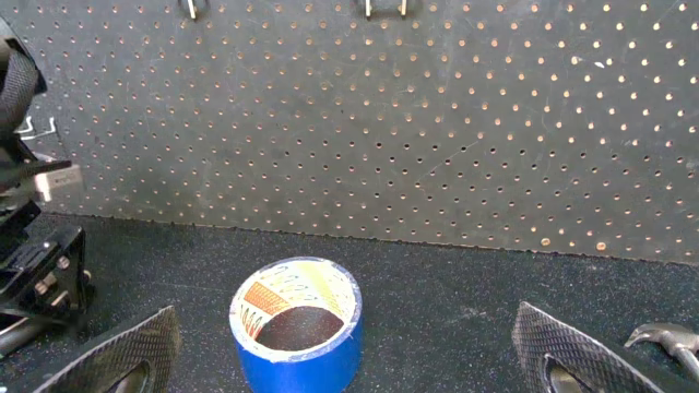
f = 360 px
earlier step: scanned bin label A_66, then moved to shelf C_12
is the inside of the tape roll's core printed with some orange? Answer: yes, it is
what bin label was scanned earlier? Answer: it was A_66
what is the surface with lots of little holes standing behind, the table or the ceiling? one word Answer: table
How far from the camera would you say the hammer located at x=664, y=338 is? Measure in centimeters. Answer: 26.0
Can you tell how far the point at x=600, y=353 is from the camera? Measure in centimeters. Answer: 7.0
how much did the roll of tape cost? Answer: can't tell from the photo
